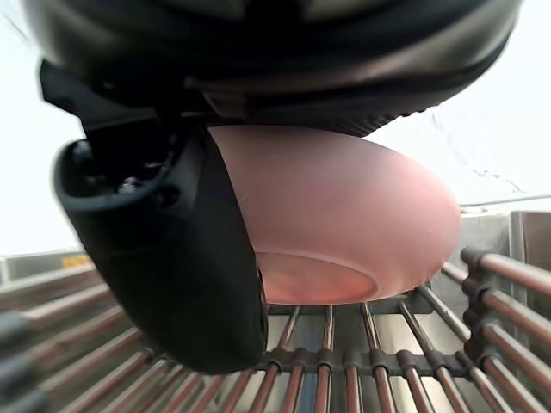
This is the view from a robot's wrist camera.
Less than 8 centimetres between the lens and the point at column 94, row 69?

Yes.

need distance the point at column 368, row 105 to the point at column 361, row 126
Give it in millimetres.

The point at column 361, row 126 lies at a distance from the point at column 368, row 105 of about 14 millimetres.

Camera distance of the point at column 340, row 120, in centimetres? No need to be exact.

The estimated depth of the point at column 340, row 120 from the camera is 7 centimetres.

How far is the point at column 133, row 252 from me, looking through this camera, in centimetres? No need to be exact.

The point at column 133, row 252 appears at a camera distance of 5 centimetres.

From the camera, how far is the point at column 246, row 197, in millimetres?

The distance from the camera to the point at column 246, row 197 is 79 millimetres.

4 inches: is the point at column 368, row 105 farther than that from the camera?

No.

